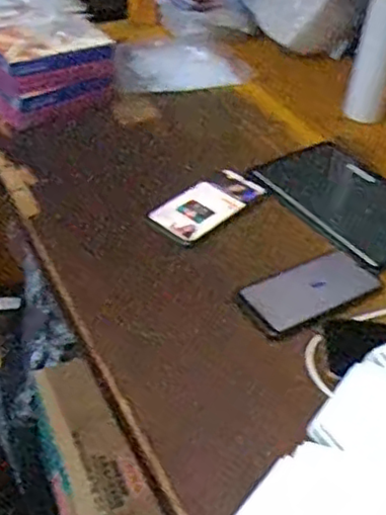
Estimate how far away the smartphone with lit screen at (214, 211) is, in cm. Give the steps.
Edge pixels: (164, 232), (248, 179)
Physical size parallel to the image plane ≈ 13.2 cm
Size in the image = √((248 - 164)² + (232 - 179)²) = 99 px
Focal length ≈ 670 px
Distance from the camera = focal length × physical size / size in the image = 670 × 13.2 / 99 = 89.3 cm
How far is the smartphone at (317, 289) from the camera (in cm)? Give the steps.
Edge pixels: (253, 316), (362, 266)
Physical size parallel to the image plane ≈ 13.9 cm
Size in the image = √((362 - 253)² + (316 - 266)²) = 120 px
Distance from the camera = focal length × physical size / size in the image = 670 × 13.9 / 120 = 77.6 cm
